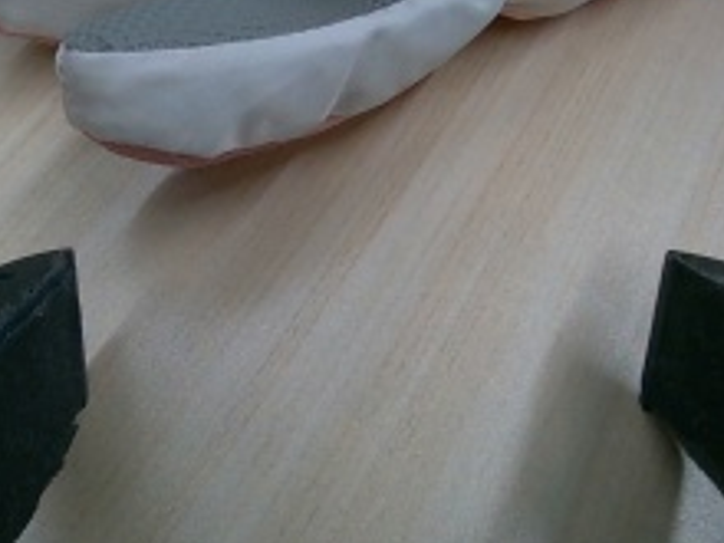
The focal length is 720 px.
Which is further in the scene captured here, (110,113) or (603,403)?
(603,403)

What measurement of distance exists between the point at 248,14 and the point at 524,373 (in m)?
0.065

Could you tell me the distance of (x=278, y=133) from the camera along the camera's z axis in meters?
0.100

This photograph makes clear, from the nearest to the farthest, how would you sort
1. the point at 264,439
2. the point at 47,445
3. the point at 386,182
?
the point at 47,445, the point at 264,439, the point at 386,182

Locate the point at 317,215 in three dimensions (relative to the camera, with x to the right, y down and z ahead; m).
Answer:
(-0.008, -0.009, 0.117)

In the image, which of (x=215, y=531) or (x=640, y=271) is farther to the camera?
(x=640, y=271)

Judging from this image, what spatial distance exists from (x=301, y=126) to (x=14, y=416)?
0.054m

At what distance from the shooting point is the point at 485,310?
112 millimetres

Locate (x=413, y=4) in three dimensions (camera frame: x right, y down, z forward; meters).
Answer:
(0.007, -0.039, 0.105)

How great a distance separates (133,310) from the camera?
0.353 ft

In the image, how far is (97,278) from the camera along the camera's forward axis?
0.109 meters

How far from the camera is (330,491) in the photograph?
9.9 cm

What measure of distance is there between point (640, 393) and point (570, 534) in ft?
0.076

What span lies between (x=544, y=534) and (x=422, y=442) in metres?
0.020

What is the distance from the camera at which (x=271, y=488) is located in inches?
3.86

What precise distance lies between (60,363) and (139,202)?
42mm

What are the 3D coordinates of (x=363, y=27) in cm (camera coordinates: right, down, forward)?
(0.0, -3.4, 10.0)

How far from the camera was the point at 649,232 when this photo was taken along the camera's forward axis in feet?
0.397

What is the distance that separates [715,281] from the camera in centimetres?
8.1

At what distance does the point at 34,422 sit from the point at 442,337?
6.0cm

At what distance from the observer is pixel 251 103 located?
3.69 inches

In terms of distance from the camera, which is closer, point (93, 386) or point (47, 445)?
point (47, 445)

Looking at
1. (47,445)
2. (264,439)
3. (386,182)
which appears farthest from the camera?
(386,182)
